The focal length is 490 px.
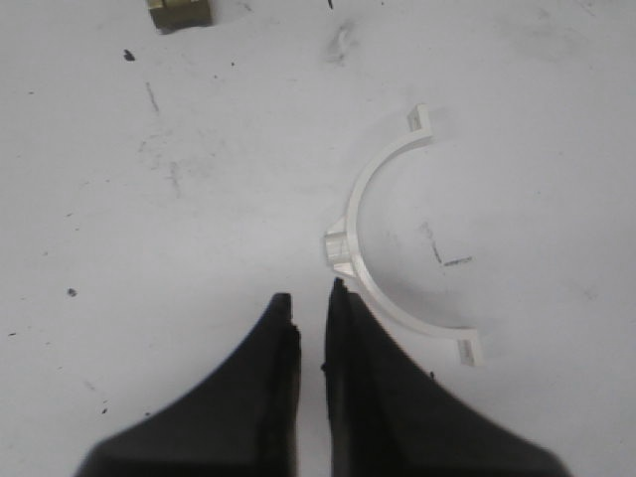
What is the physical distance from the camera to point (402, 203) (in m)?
0.293

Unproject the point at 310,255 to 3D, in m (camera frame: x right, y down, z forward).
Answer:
(-0.005, 0.023, 0.284)

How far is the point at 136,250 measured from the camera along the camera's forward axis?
0.279 metres

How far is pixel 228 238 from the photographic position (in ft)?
0.929

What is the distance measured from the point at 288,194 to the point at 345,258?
0.168 ft

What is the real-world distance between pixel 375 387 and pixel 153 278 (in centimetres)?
22.4

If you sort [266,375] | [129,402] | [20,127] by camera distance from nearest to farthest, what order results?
[266,375] < [129,402] < [20,127]

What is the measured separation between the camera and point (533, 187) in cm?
29.9

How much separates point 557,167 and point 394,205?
0.105 m

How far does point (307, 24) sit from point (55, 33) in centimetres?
15.3

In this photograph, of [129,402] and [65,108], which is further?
[65,108]

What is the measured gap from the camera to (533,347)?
0.282 meters

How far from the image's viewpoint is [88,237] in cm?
27.9

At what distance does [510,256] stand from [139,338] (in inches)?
8.58

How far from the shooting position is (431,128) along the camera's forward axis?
28.2 centimetres

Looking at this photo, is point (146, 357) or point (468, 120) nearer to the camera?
point (146, 357)

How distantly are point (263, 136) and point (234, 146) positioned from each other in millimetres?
19

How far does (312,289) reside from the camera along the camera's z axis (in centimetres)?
28.0

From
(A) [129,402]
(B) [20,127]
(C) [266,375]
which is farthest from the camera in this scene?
(B) [20,127]

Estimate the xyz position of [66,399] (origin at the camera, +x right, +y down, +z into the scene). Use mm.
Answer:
(-136, 98, 264)

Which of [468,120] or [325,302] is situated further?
[468,120]

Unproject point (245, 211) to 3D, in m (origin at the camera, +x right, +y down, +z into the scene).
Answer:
(-0.043, -0.003, 0.287)

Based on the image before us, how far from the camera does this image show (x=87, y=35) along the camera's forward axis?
11.77 inches
